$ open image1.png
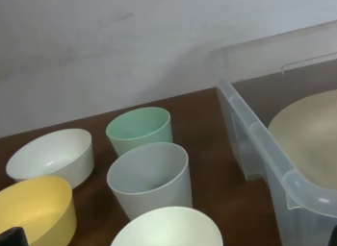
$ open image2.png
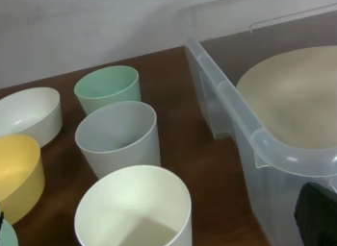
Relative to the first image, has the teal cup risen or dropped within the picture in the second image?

risen

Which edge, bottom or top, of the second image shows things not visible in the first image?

bottom

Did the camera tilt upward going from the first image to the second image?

no

